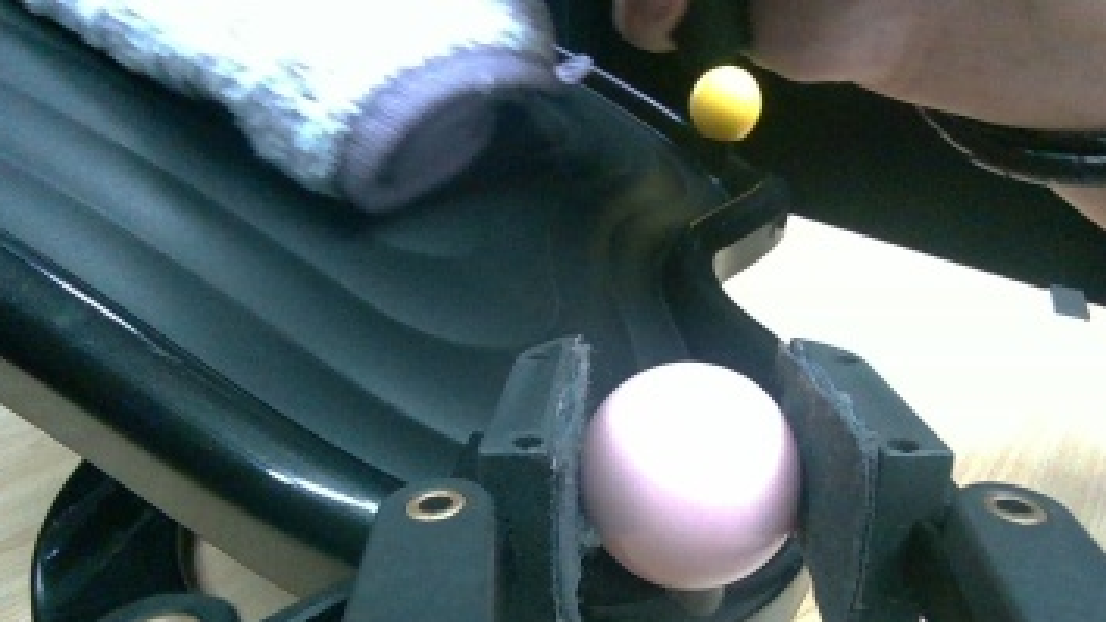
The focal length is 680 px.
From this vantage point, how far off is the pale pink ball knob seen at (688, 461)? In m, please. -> 0.084
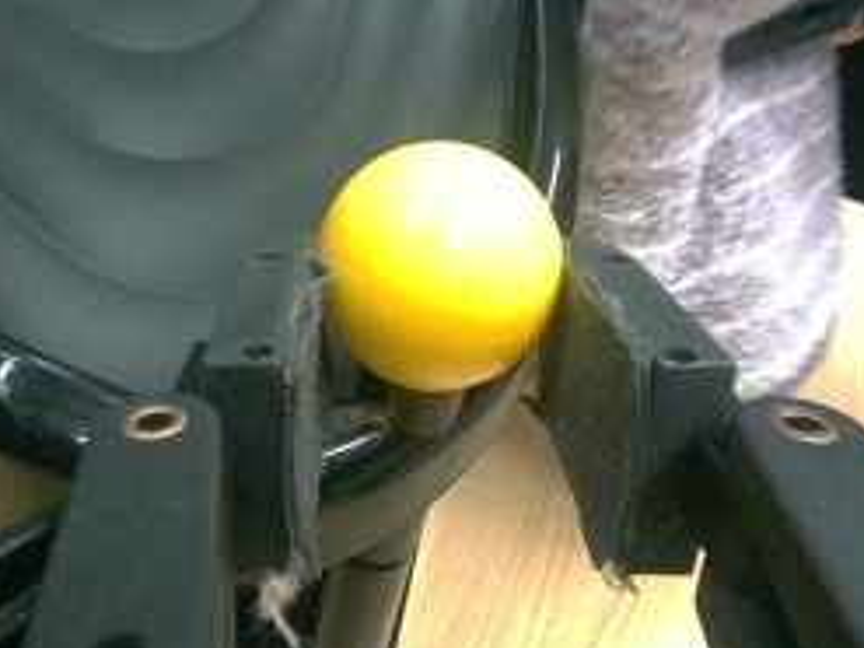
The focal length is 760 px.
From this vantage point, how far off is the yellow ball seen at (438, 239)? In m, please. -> 0.084
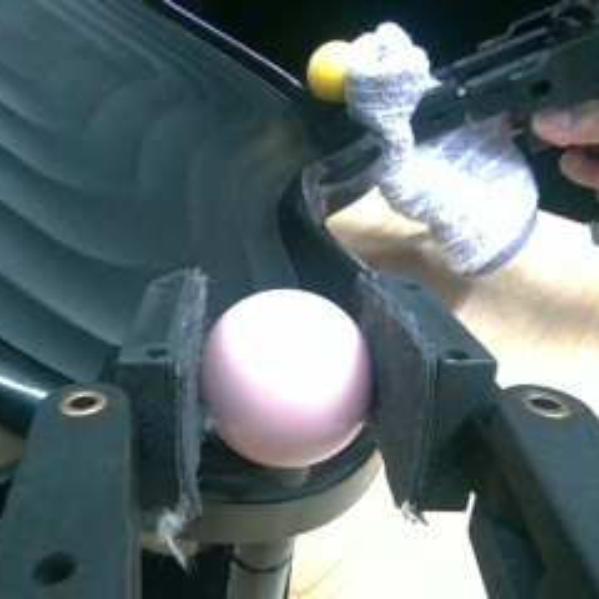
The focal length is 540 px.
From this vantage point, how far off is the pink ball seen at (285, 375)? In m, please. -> 0.089
